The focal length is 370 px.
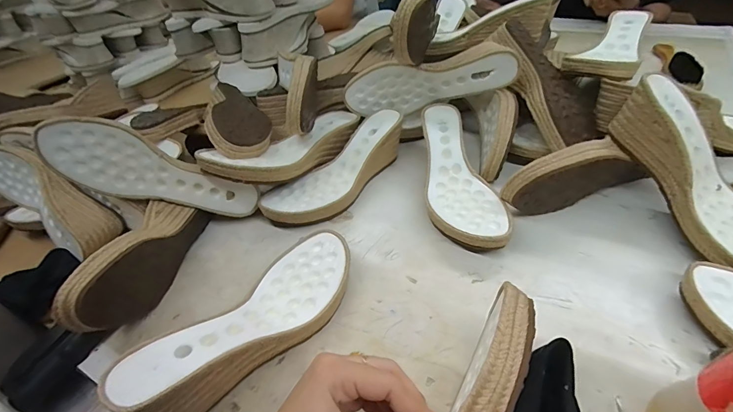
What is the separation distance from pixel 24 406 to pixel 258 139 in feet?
1.130

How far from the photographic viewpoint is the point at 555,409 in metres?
0.259

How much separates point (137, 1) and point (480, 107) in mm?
972

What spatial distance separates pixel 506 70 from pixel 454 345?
0.353 m

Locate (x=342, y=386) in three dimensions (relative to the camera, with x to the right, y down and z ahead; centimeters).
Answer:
(-1.5, 10.7, 22.0)

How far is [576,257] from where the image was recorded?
1.312 feet

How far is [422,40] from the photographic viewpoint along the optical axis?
1.590 feet

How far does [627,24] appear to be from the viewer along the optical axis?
0.571 meters

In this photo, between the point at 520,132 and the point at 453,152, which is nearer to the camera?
the point at 453,152

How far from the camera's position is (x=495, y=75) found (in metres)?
0.493

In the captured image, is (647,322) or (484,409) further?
(647,322)

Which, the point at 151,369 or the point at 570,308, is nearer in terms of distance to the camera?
the point at 151,369

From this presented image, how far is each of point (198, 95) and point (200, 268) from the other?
723mm

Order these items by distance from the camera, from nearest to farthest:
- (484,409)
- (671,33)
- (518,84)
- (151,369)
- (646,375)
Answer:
(484,409)
(151,369)
(646,375)
(518,84)
(671,33)

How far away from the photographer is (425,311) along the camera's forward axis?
14.09 inches

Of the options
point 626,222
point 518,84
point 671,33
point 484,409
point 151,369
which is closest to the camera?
point 484,409

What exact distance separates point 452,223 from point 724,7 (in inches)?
84.81

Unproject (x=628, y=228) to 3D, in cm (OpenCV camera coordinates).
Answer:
(29.2, 2.5, 42.3)

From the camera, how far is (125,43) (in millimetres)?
977

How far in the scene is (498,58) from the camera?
1.577ft

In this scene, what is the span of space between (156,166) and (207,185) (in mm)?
63

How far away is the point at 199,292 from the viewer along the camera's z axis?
0.399m

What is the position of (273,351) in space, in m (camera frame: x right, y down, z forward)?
(-0.082, 0.127, 0.319)
